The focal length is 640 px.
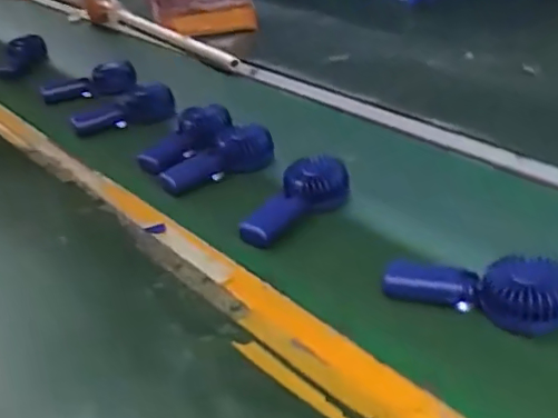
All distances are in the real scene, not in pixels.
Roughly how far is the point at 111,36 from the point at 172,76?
0.922 ft

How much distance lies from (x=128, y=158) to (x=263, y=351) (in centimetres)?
45.7

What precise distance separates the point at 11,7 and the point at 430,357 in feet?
4.925

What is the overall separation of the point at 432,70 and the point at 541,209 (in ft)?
1.937

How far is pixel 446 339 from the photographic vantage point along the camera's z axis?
674mm

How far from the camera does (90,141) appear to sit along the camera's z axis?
40.12 inches

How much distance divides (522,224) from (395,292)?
0.651 ft

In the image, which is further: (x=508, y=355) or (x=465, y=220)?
(x=465, y=220)

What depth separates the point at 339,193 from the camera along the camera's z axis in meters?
0.827

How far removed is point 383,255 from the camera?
707 mm

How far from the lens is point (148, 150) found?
3.111ft

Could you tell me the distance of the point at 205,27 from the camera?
1.419m

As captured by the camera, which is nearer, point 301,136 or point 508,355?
point 508,355

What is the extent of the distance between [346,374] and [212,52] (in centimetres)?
86.4

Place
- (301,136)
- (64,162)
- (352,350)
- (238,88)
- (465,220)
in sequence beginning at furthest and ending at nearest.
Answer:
(238,88) → (301,136) → (64,162) → (465,220) → (352,350)

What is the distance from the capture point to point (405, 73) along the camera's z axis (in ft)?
4.241

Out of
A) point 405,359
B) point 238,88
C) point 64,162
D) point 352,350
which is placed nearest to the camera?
point 352,350

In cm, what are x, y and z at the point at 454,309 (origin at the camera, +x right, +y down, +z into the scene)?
(18.1, 10.4, 66.7)

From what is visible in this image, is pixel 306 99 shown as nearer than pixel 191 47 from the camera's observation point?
Yes

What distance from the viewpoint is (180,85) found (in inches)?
52.50

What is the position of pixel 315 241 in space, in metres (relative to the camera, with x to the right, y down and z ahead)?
(0.043, 0.039, 0.764)

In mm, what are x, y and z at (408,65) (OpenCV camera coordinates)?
(256, -286, 1283)

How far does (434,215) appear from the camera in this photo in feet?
2.716
